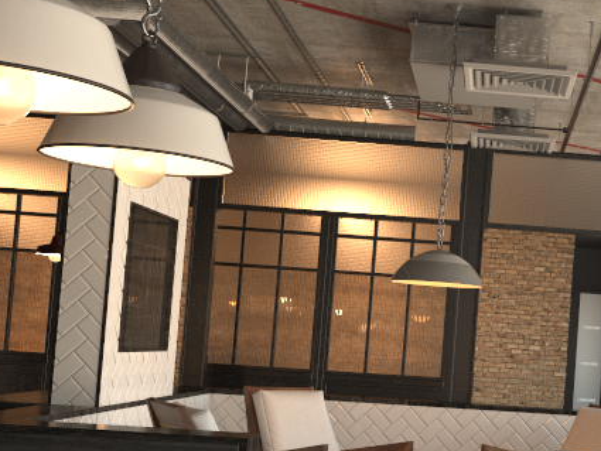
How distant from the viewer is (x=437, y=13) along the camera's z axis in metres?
6.76

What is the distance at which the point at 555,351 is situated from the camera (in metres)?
13.2

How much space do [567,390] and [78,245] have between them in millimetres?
10811

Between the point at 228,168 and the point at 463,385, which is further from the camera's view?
the point at 463,385

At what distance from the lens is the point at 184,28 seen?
310 inches

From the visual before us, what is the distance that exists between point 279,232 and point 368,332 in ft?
3.65

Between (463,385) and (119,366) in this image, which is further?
(463,385)

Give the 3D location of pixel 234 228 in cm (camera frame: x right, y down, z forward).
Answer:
(-51, 3, 1014)

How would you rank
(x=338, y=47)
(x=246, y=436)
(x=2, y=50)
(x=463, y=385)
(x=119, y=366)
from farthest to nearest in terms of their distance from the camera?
(x=463, y=385)
(x=338, y=47)
(x=119, y=366)
(x=246, y=436)
(x=2, y=50)

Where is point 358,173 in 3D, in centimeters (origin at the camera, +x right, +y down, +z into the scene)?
(45, -39, 897)

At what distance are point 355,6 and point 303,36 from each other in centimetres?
88

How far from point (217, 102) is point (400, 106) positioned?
127cm

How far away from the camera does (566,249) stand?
13.3m

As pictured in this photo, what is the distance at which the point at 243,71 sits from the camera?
8.93 metres

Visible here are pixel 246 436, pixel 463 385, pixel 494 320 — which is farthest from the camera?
pixel 494 320

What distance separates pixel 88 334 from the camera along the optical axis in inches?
237

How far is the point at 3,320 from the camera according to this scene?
34.0 feet

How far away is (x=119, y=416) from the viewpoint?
632 cm

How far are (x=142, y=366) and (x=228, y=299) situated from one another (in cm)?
346

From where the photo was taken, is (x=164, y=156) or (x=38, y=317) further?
(x=38, y=317)

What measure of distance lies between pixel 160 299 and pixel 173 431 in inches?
86.4

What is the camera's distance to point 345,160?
29.5ft

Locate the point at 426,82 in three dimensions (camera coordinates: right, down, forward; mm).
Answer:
(793, -897, 7471)
